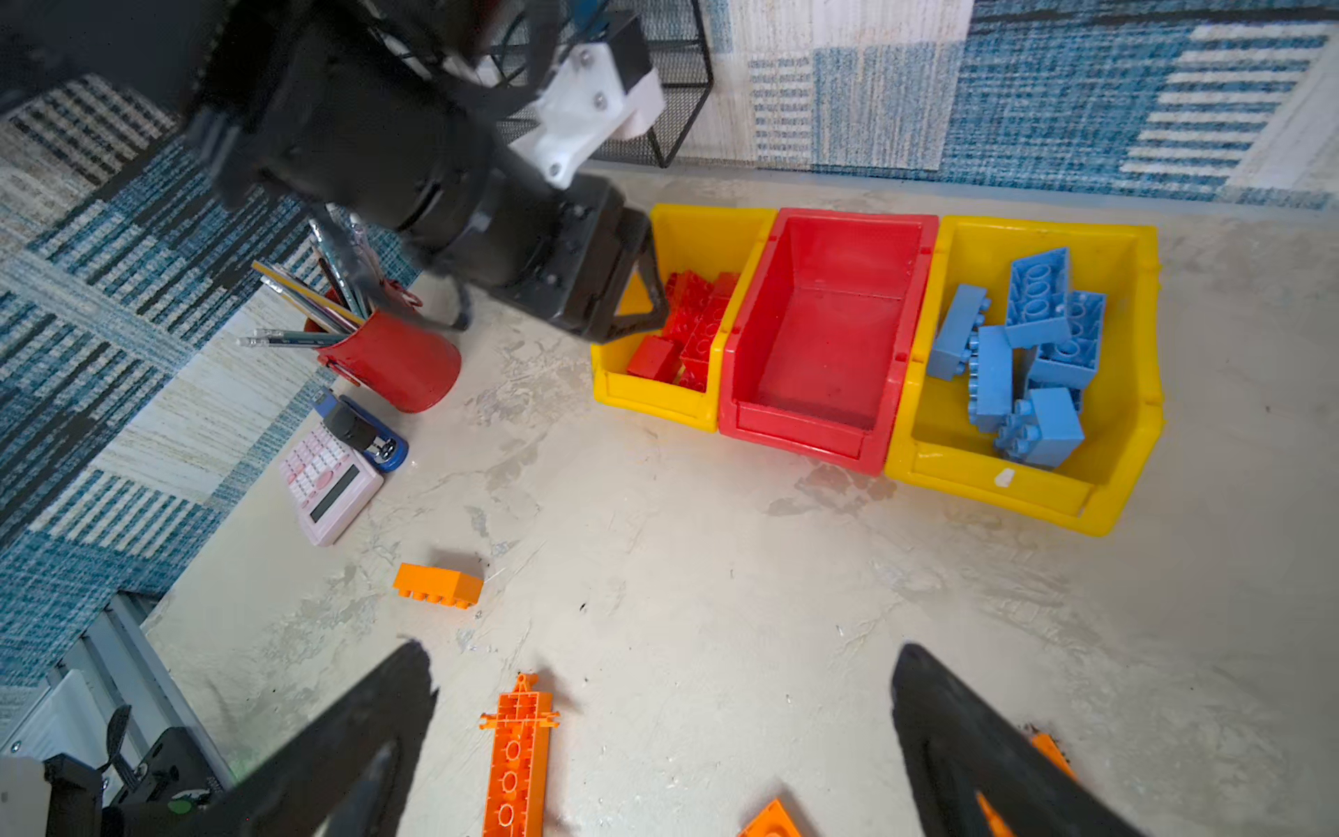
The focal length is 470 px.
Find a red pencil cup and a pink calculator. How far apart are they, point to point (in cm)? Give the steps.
Red pencil cup: pixel (397, 358), depth ≈ 47.7 cm
Pink calculator: pixel (332, 478), depth ≈ 49.8 cm
Difference in the image plane ≈ 14.1 cm
Depth difference = 49.8 − 47.7 = 2.1 cm
Distance = √(difference in the image plane² + depth difference²) = √(14.1² + 2.1²) = 14.3 cm
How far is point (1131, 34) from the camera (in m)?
0.347
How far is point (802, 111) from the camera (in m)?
0.505
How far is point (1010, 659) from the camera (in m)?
0.282
